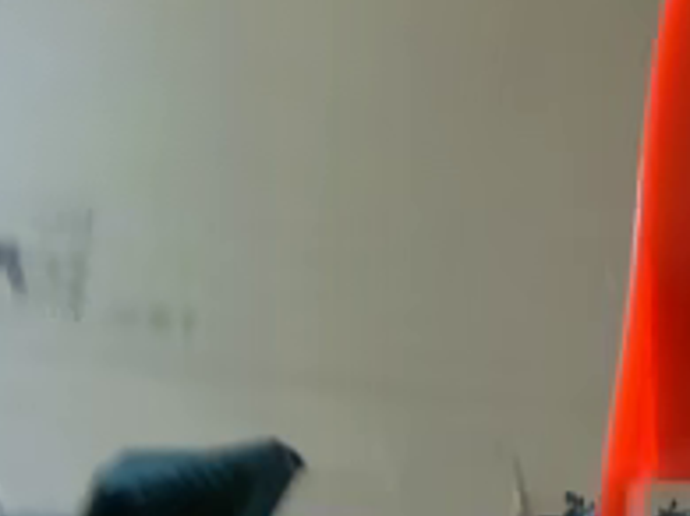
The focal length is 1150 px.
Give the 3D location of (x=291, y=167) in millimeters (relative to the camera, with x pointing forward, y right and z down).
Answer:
(1112, -43, -85)

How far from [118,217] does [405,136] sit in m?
0.266

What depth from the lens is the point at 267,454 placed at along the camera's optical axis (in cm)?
47.0

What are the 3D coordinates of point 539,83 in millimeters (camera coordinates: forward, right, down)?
(1083, 185, -167)

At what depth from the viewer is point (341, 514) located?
1.165m

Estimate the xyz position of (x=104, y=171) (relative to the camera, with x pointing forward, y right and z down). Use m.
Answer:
(1.121, -0.206, -0.081)

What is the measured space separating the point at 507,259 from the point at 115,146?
370 millimetres

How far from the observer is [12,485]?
1.180 metres

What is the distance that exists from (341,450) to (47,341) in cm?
28.2

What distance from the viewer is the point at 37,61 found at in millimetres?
1108

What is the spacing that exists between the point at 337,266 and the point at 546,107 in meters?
0.248

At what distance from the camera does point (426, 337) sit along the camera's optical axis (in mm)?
1133

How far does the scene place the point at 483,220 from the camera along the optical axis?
1.110 metres

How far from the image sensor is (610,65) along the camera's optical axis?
1.075 metres

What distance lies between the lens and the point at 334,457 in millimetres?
1157

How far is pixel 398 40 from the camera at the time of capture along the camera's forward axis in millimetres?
1082

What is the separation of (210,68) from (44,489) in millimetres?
417
